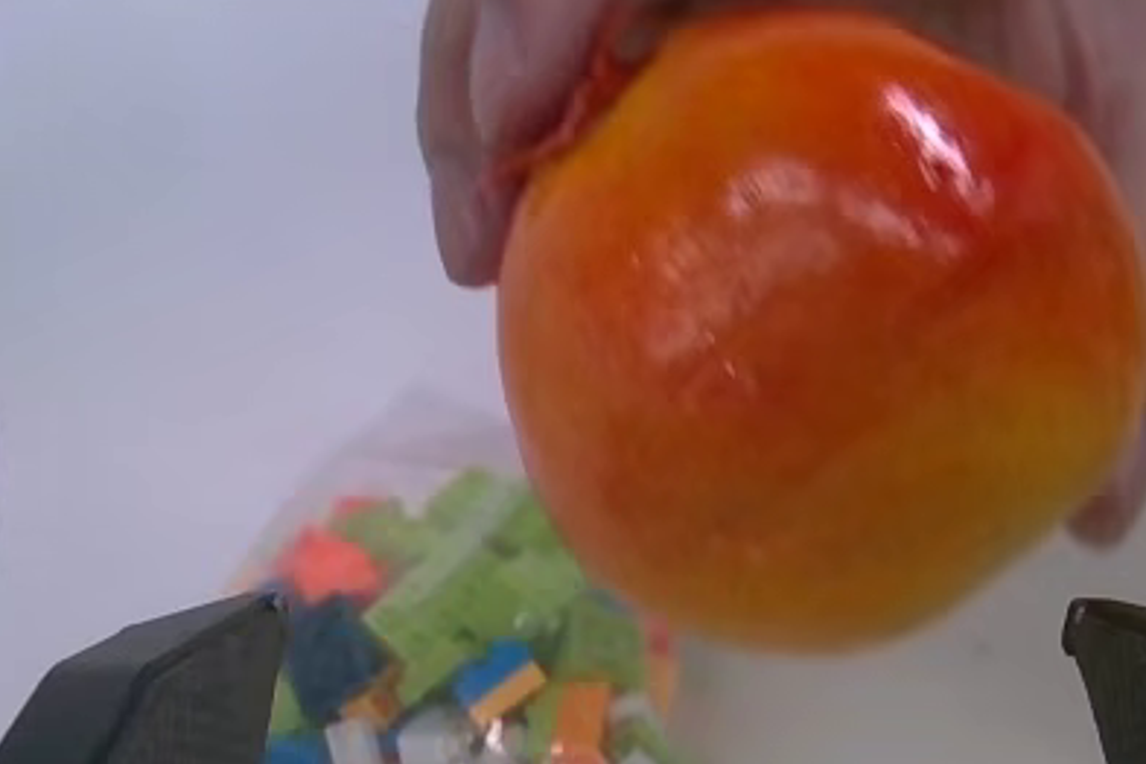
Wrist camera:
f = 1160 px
The fruit — how wide is it in reality in inches? Format: JSON
Answer:
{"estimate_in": 2.5}
